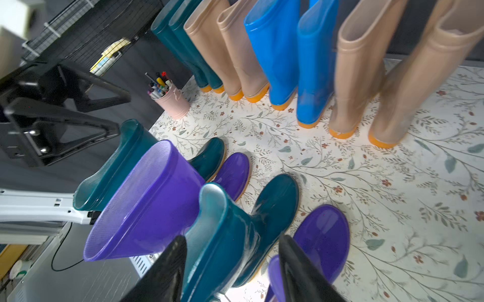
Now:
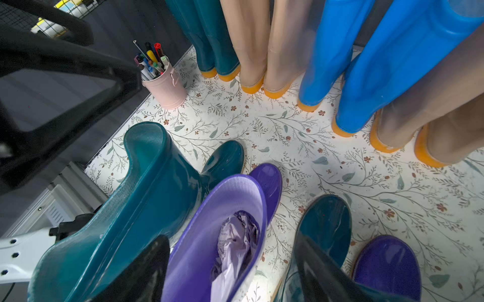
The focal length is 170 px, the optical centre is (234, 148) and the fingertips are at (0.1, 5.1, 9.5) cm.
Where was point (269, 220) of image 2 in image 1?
[236, 196]
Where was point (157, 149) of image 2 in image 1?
[131, 132]
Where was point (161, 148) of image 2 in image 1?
[133, 132]
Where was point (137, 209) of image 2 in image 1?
[120, 166]
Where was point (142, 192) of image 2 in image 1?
[123, 155]
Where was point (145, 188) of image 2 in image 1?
[125, 153]
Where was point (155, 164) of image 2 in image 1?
[130, 140]
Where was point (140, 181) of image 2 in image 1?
[122, 149]
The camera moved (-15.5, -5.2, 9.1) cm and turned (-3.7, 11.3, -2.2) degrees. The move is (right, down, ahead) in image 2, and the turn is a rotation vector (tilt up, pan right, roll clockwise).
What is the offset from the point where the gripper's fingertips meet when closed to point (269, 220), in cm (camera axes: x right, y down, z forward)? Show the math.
Match in image 1: (236, 196)
Lens distortion: small
With the camera's turn undone = (236, 196) rotated by (3.7, -11.3, 2.2) degrees = (201, 184)
Parallax in x = 201 - 269 = -68 px
Pixels from centre = 201 - 234 = -33 px
Depth = (focal length · move right - pixels from centre · move ahead) / parallax = (170 · (-15.5) - (-33) · 9.1) / (-68) = (-2635 - (-300.3)) / (-68) = -2334.7 / (-68) = 34.3 cm
Right of the camera ≈ 7.1 cm
Down from the camera ≈ 13.7 cm
Offset = (right, down, depth) - fingertips = (7.1, 13.7, 34.3) - (0.1, 5.1, 9.5) = (7.0, 8.6, 24.8) cm
Would the fingertips close on that exact spot? no
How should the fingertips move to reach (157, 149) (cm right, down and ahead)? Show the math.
Match in image 1: (131, 132)
Lens distortion: small
With the camera's turn undone = (131, 132) rotated by (3.7, -11.3, 2.2) degrees = (78, 112)
Parallax in x = 78 - 157 = -79 px
Pixels from centre = 78 - 234 = -156 px
Depth = (focal length · move right - pixels from centre · move ahead) / parallax = (170 · (-15.5) - (-156) · 9.1) / (-79) = (-2635 - (-1419.6)) / (-79) = -1215.4 / (-79) = 15.4 cm
Right of the camera = (x - centre x) · depth / focal length = (157 - 234) · 15.4 / 170 = -7.0 cm
Down from the camera = (y - centre y) · depth / focal length = (149 - 148) · 15.4 / 170 = 0.1 cm
Offset = (right, down, depth) - fingertips = (-7.0, 0.1, 15.4) - (0.1, 5.1, 9.5) = (-7.1, -5.0, 5.9) cm
Would the fingertips close on that exact spot? no
